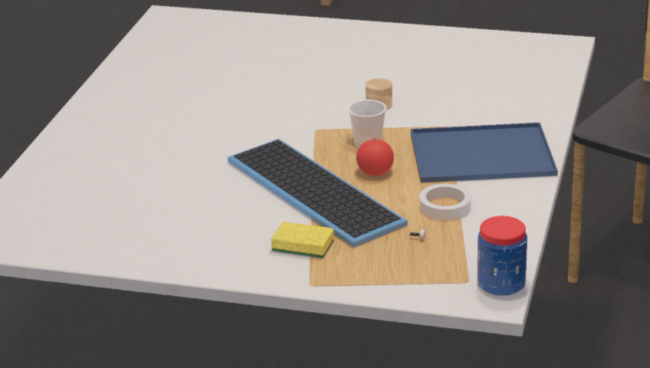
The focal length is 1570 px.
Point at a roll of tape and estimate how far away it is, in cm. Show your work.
Position in the image: (444, 210)
Edge pixels: (419, 202), (471, 202)
Span in pixels = 471 − 419 = 52 px
True span ≈ 9.9 cm
Depth = focal length × true span ÷ span in pixels = 1570 × 9.9 ÷ 52 = 298.9 cm
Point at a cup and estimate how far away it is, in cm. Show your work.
Position in the image: (366, 119)
Edge pixels: (351, 125), (384, 118)
Span in pixels = √((384 − 351)² + (125 − 118)²) = 34 px
True span ≈ 7.0 cm
Depth = focal length × true span ÷ span in pixels = 1570 × 7.0 ÷ 34 = 323.2 cm
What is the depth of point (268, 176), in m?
3.166
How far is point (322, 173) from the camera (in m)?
3.170
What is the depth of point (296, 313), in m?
4.232
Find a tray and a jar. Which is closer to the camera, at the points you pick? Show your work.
Tray: pixel (482, 152), depth ≈ 325.4 cm
Jar: pixel (502, 255), depth ≈ 275.0 cm
Depths: 275.0 < 325.4
Closer: jar
